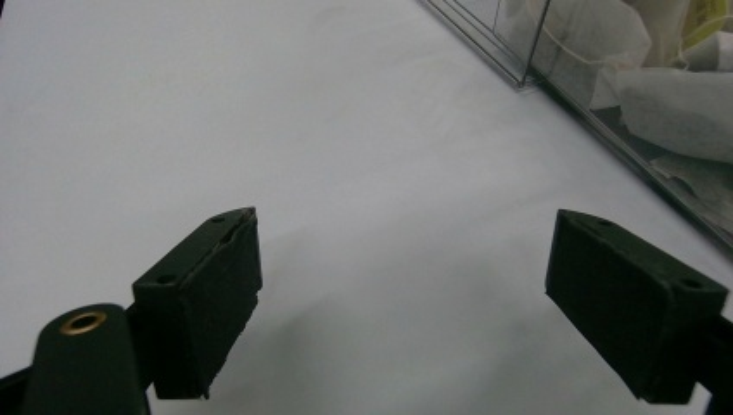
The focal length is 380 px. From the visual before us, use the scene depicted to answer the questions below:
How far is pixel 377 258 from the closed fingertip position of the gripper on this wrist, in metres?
0.016

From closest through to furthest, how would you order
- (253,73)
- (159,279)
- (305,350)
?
(159,279) → (305,350) → (253,73)

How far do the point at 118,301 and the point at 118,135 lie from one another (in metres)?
0.084

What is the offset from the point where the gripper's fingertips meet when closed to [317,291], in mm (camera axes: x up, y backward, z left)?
(-19, -7, 25)

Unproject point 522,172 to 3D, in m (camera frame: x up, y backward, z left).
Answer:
(0.013, -0.141, -0.059)

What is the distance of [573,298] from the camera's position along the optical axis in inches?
3.38

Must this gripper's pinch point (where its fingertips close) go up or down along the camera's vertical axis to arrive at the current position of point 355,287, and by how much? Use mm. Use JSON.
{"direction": "down", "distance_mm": 18}

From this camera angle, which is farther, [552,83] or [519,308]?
[552,83]

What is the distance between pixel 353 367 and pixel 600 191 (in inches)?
4.13

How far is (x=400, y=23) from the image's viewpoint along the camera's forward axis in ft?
0.664

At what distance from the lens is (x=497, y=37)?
0.172 meters

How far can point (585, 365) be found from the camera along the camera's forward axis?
0.336ft

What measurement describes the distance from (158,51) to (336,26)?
0.324 feet

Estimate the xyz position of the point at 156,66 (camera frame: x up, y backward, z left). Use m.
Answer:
(0.075, -0.197, 0.111)

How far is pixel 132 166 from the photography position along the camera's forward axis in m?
0.157

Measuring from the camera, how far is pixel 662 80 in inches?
4.40

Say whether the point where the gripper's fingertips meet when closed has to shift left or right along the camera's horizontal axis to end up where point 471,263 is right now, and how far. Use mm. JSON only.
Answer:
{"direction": "right", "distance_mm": 24}

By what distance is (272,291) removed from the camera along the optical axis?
0.121 m

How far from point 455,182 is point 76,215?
14.6cm

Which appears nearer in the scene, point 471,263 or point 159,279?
point 159,279

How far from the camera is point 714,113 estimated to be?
10.3cm

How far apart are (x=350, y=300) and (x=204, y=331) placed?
0.056 metres

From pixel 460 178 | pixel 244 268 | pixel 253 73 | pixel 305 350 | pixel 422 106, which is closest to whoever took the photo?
pixel 244 268

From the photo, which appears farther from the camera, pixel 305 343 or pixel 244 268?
pixel 305 343

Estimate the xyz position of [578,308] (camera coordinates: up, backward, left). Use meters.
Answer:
(-0.023, -0.084, -0.048)

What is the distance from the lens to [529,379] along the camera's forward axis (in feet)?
0.332
